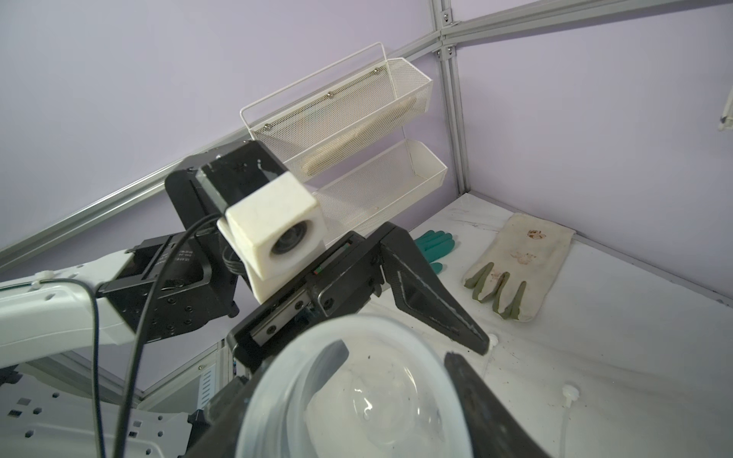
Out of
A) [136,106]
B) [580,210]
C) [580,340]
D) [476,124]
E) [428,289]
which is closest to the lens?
[428,289]

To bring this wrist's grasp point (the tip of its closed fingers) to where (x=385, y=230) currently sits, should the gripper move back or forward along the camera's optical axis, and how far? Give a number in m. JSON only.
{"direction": "forward", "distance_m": 0.075}

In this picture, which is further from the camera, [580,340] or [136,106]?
[136,106]

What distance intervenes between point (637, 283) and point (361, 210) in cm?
52.7

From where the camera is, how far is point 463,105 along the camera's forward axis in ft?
2.201

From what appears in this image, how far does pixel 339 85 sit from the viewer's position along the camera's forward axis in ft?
1.717

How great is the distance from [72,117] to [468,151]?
831 mm

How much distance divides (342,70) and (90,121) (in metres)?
0.439

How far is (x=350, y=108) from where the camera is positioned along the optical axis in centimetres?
54.8

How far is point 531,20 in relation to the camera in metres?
0.419

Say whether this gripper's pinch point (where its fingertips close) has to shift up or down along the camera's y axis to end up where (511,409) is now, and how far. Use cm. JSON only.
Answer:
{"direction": "down", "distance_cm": 19.8}

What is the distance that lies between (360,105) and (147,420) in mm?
586

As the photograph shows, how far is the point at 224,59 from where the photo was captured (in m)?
0.451

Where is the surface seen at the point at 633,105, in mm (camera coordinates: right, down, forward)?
(403, -163, 379)

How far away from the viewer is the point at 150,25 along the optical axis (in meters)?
0.399

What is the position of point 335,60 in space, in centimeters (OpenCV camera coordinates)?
(-5.4, -31.1, 52.4)

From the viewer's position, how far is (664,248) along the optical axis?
433 mm

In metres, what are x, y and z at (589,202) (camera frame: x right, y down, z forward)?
(0.447, -0.039, 0.504)

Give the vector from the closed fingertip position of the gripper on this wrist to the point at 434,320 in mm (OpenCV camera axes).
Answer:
(46, 7, 70)

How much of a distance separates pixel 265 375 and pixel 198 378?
2.312ft

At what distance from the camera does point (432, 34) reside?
1.890 ft

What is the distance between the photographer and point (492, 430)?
6.2cm

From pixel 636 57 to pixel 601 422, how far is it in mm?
458

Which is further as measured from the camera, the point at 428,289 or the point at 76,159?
the point at 76,159

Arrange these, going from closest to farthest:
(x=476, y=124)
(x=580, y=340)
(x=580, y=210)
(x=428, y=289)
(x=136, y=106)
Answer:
(x=428, y=289) → (x=580, y=340) → (x=136, y=106) → (x=580, y=210) → (x=476, y=124)

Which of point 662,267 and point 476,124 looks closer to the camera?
point 662,267

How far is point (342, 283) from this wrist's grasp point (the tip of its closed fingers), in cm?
6.6
